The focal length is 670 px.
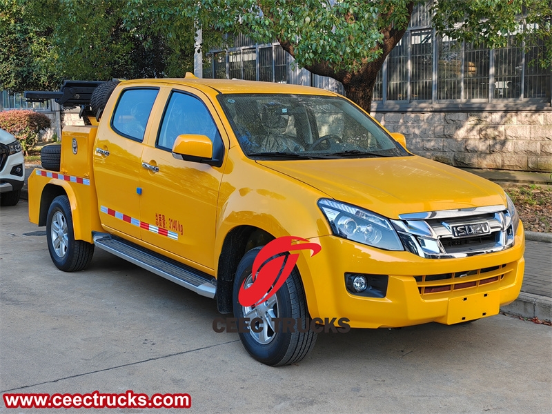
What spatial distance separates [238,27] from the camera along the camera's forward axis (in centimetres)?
928

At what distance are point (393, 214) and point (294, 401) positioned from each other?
1271 millimetres

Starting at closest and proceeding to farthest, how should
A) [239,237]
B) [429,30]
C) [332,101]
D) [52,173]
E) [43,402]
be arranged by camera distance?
1. [43,402]
2. [239,237]
3. [332,101]
4. [52,173]
5. [429,30]

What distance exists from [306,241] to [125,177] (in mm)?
2522

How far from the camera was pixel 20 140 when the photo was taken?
789 inches

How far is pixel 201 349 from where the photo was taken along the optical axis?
489cm

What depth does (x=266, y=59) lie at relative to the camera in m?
18.1

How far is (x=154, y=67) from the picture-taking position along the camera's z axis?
15414 mm

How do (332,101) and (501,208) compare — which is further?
(332,101)

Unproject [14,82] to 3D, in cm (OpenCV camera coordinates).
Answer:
(-801, -382, 2050)

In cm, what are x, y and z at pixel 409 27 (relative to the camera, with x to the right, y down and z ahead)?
(297, -400, 1488)

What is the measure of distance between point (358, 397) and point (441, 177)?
5.61 ft

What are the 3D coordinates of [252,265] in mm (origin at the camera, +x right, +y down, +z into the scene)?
(-161, 394, 4512)

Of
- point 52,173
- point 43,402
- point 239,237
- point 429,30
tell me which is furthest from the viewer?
point 429,30

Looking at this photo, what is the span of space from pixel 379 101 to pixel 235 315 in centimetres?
1174

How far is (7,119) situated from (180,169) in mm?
16838

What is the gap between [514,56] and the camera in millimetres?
13344

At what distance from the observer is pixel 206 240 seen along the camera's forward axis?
16.6 feet

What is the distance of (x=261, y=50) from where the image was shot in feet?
59.7

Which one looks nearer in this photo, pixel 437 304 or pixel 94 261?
pixel 437 304

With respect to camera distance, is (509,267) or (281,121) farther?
(281,121)

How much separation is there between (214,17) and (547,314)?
586 cm

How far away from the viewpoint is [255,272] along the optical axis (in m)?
4.48
